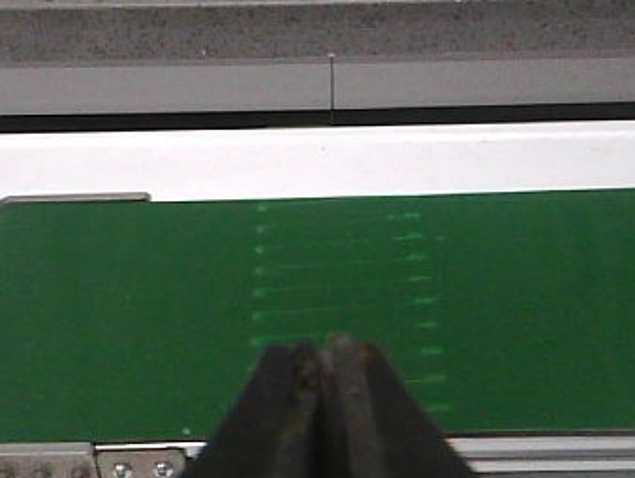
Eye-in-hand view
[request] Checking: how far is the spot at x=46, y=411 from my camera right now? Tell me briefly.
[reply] 14.5 inches.
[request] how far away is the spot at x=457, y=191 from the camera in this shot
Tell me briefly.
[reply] Roughly 22.9 inches.
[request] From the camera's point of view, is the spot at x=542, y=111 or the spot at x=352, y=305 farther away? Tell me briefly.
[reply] The spot at x=542, y=111, I'd say.
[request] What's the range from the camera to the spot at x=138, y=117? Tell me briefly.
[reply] 25.4 inches.
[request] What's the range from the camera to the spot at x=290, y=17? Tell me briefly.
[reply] Approximately 23.0 inches.
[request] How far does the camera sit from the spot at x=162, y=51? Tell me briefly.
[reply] 23.7 inches from the camera.
